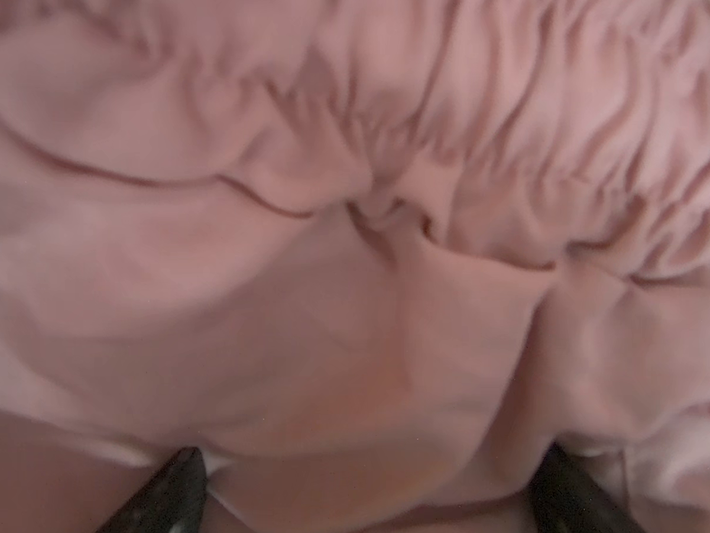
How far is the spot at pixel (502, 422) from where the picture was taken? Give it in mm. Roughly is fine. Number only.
95
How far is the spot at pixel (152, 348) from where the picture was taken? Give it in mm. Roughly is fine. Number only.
92
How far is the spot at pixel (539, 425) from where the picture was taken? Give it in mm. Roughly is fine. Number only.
89
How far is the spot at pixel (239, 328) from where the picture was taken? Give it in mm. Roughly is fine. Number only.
93
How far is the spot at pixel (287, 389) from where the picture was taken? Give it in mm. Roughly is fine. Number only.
96
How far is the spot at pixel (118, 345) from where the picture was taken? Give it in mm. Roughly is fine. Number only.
91
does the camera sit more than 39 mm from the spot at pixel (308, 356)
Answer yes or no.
Yes.
